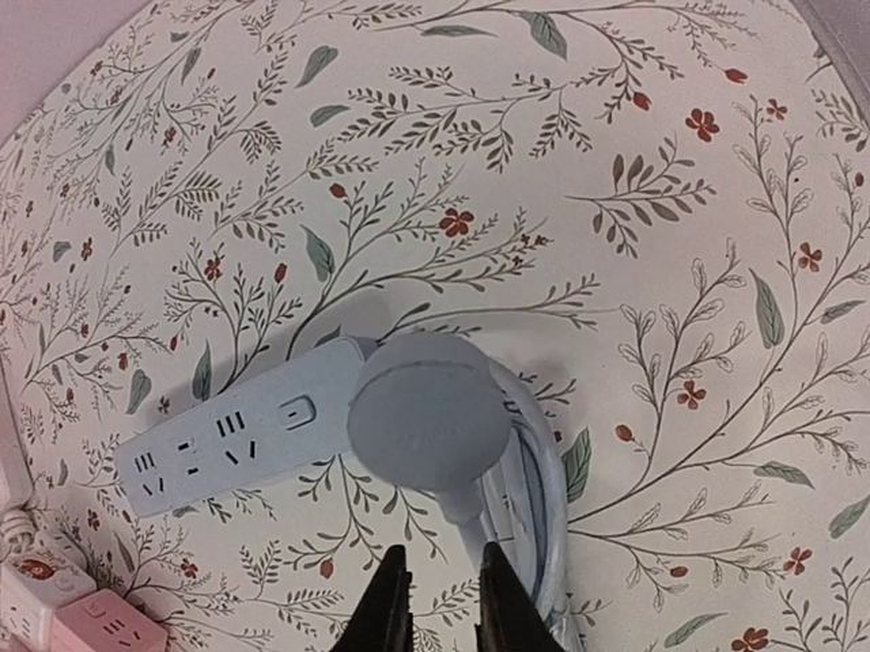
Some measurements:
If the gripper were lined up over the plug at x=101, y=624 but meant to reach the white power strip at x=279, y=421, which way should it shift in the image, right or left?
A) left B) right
B)
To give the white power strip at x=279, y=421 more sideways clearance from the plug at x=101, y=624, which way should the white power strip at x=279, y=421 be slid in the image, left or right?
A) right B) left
A)
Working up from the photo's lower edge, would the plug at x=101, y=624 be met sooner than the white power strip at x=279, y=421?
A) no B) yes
B)
